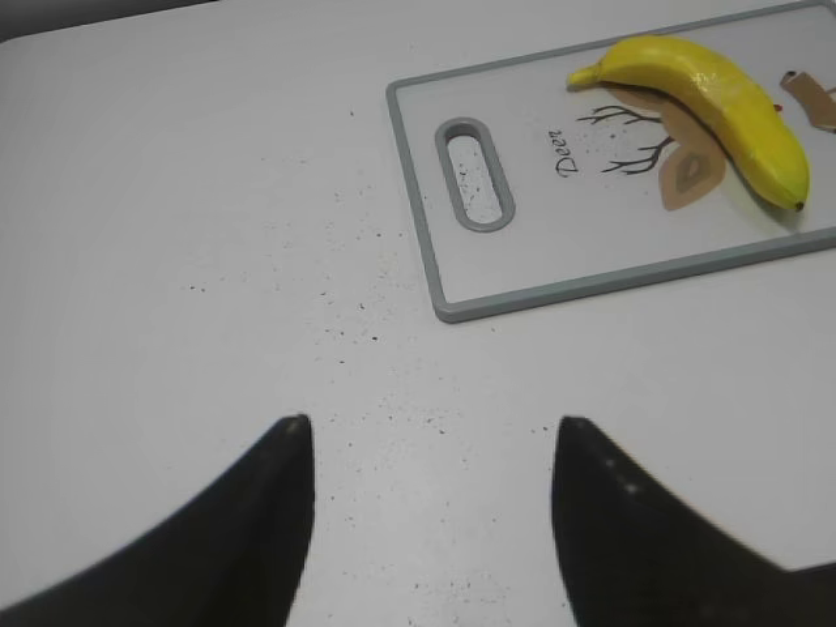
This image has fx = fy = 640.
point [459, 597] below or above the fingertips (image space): below
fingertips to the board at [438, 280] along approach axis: 278 millimetres
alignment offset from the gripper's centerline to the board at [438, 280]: right: 6 millimetres; down: 59 millimetres
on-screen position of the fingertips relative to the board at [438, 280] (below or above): below
